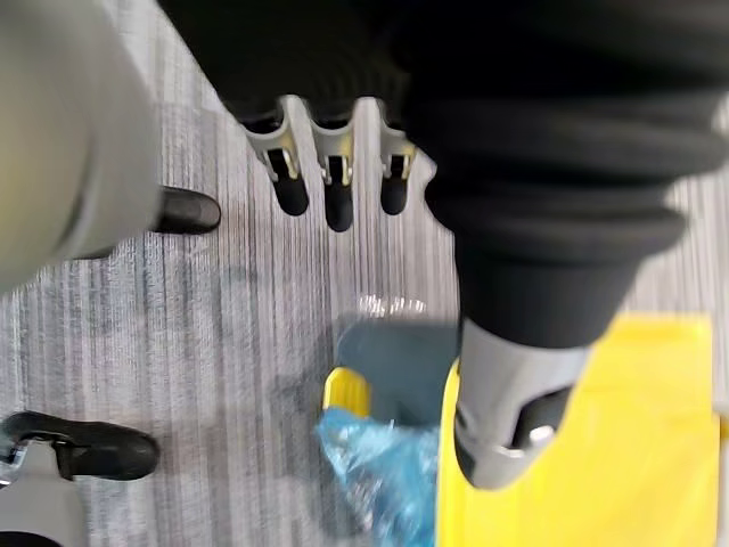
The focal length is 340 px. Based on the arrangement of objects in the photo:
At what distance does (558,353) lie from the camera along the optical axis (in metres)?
0.071

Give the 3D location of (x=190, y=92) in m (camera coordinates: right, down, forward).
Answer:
(-0.288, -0.295, 0.536)

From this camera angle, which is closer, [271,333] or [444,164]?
[444,164]

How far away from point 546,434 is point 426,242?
61.0 cm

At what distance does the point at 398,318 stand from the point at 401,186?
48.7 centimetres

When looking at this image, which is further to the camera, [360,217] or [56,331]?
[360,217]

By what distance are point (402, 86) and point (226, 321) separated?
54.4cm

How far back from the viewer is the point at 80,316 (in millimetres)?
473

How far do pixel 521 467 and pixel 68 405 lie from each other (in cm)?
59.5

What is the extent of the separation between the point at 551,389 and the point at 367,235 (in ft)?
1.870

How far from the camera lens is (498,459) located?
102 mm

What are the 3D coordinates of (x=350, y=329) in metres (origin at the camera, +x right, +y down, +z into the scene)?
(-0.045, 0.085, 0.617)

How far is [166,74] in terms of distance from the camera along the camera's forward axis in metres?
0.523

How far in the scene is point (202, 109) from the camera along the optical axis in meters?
0.542

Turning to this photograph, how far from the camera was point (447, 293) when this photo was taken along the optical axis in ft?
2.310

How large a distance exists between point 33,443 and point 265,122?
557 mm

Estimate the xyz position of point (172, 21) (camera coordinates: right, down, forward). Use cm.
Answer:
(-3.7, -4.8, 6.3)

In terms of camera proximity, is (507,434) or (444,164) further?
(507,434)

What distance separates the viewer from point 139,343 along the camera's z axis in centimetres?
49.8

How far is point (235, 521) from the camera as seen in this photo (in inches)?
21.05

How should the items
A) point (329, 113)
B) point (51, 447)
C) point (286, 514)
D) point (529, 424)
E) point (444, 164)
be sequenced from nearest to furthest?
point (444, 164) → point (529, 424) → point (329, 113) → point (51, 447) → point (286, 514)

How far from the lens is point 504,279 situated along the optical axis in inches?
2.58

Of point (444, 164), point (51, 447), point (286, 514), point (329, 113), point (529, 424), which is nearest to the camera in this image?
point (444, 164)
